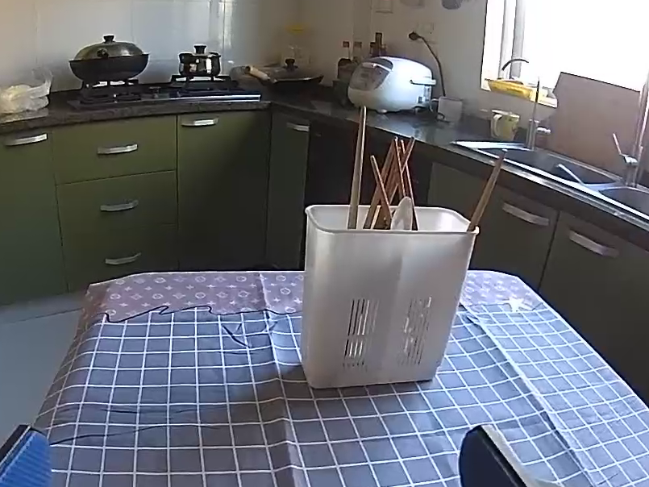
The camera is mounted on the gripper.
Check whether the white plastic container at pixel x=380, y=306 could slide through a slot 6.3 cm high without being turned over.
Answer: no
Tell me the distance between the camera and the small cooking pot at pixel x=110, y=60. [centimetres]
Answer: 168.1 cm
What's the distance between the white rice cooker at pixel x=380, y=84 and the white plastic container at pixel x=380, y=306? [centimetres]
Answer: 147.9 cm
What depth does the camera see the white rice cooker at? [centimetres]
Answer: 162.8 cm
